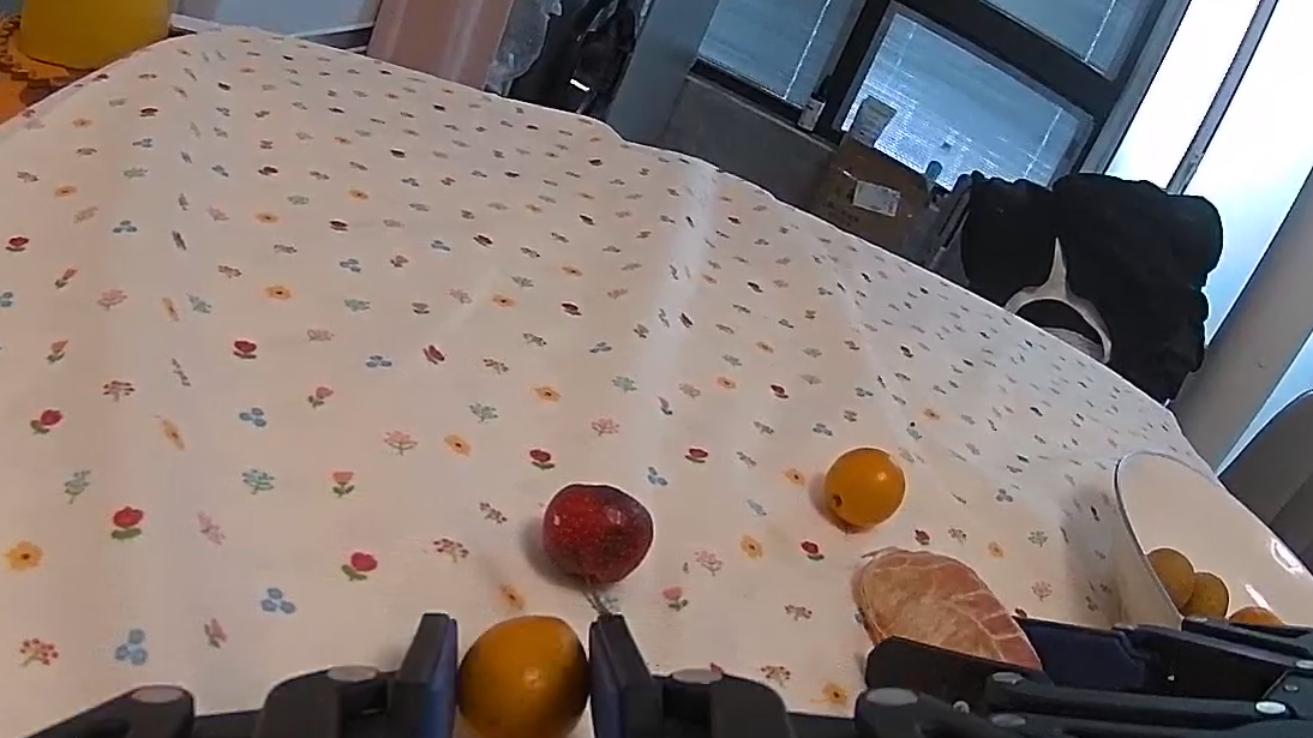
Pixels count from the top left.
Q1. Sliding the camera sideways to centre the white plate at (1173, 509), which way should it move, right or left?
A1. right

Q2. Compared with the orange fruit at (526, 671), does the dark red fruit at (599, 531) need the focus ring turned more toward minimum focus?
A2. no

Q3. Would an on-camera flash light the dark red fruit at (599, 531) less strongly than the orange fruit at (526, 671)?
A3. yes

